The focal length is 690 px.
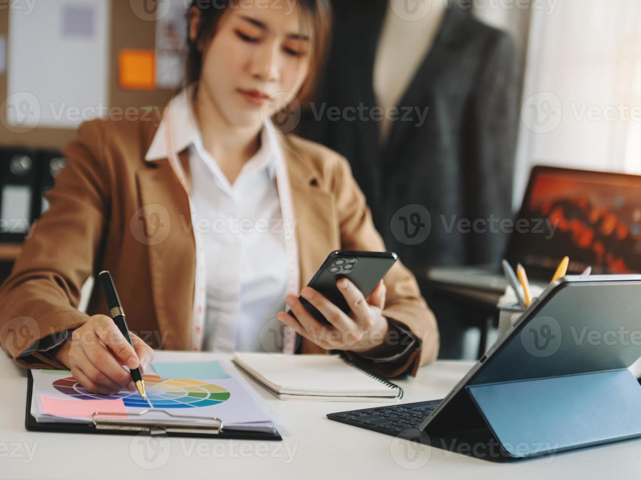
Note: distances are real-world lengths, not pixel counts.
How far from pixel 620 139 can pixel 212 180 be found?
1197 mm

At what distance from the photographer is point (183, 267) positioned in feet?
4.08

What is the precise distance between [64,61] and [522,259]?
6.14ft

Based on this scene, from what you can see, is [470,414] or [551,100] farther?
[551,100]

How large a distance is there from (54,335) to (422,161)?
5.17ft

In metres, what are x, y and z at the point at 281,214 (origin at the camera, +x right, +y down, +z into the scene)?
(-0.08, -0.05, 1.38)

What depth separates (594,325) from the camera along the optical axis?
2.32 ft

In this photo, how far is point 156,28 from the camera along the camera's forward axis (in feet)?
8.95

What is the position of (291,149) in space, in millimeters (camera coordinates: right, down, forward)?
(-63, -195, 1491)

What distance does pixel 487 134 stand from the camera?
7.41 ft

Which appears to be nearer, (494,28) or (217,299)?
(217,299)

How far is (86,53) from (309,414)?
227 cm

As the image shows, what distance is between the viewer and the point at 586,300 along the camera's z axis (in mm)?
659

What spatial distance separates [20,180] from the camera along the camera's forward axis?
7.46 feet

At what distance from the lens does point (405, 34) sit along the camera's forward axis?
2.33 meters

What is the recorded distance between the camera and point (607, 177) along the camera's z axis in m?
1.65

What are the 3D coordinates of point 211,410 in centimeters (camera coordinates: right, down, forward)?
(-12, 18, 74)

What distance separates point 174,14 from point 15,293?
1.94m

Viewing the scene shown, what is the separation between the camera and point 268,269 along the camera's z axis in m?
1.31

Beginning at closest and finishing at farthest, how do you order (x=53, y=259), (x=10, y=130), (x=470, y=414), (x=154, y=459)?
(x=154, y=459) < (x=470, y=414) < (x=53, y=259) < (x=10, y=130)

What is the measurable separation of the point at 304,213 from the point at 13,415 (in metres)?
0.75

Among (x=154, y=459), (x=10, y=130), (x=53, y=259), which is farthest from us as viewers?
(x=10, y=130)

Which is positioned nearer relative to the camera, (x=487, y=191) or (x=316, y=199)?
(x=316, y=199)
